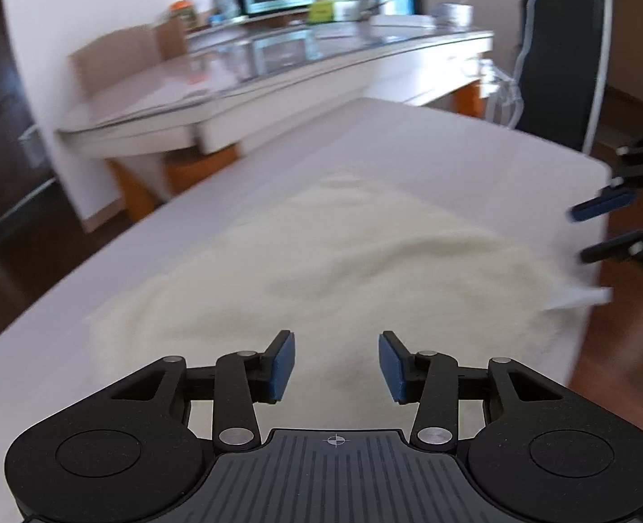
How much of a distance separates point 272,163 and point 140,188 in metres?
0.738

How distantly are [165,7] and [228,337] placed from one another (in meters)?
1.853

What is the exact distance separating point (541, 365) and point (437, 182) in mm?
199

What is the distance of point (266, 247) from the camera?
268mm

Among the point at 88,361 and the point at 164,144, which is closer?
the point at 88,361

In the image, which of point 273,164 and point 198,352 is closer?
point 198,352

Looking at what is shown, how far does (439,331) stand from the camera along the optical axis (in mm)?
189

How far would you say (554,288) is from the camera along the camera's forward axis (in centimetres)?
19.5

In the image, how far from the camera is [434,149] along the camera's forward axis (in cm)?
35.4

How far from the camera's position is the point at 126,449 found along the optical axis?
4.8 centimetres

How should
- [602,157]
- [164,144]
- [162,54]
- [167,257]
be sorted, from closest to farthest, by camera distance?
[167,257]
[164,144]
[162,54]
[602,157]

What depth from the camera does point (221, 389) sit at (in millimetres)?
84

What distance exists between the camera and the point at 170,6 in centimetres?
123.6

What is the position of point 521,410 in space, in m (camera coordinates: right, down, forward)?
(0.045, 0.034, 0.061)

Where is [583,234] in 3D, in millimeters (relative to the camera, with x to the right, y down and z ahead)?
(227, -23, 226)

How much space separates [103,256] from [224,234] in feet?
0.468

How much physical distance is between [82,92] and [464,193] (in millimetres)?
1575

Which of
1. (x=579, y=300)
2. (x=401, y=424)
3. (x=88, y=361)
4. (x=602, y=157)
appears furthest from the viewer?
(x=602, y=157)

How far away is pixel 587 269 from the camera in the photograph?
0.655ft

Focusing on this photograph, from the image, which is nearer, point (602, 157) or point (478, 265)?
point (478, 265)

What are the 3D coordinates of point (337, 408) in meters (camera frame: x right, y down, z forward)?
(0.008, 0.077, 0.165)

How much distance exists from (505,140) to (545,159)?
0.060 metres

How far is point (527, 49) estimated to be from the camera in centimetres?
76.4
